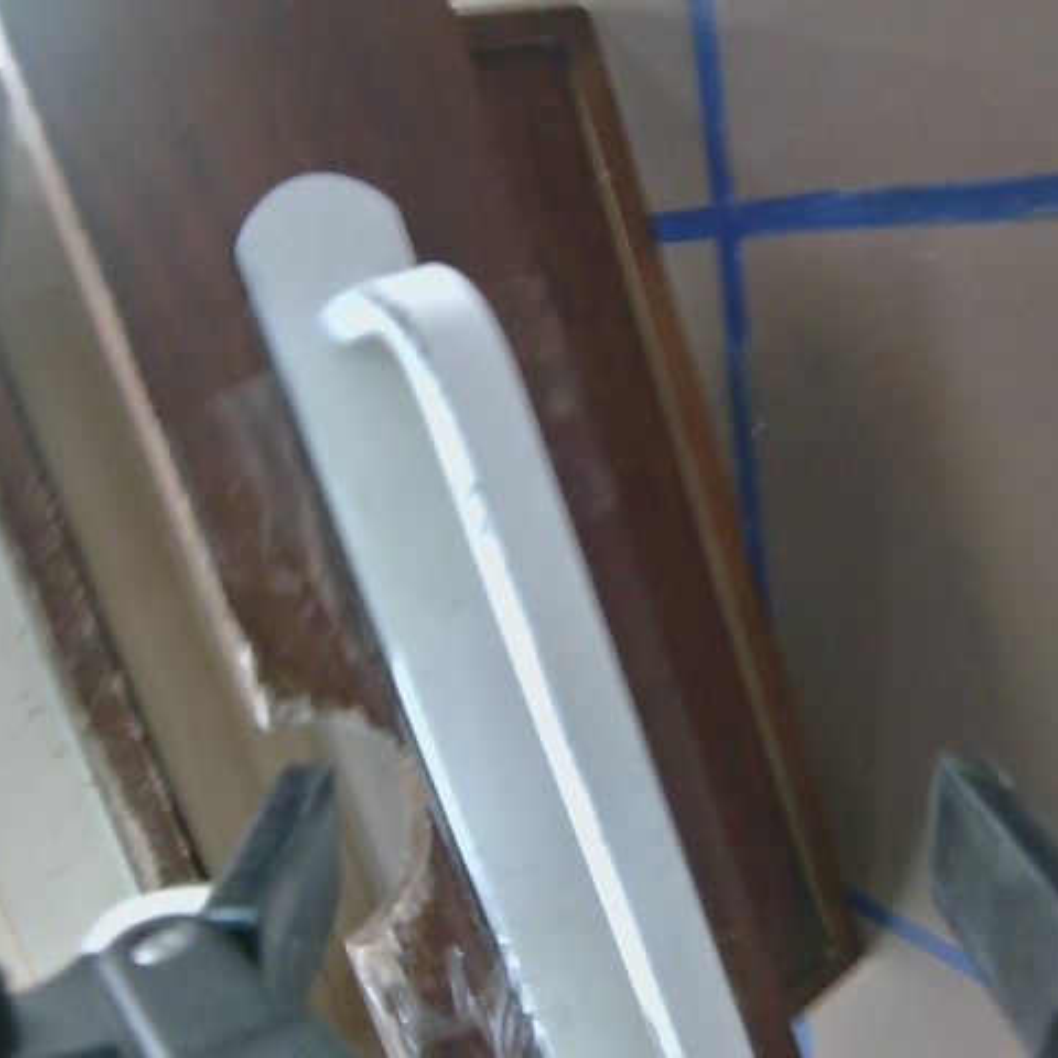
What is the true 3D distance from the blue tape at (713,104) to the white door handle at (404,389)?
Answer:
roughly 0.172 metres
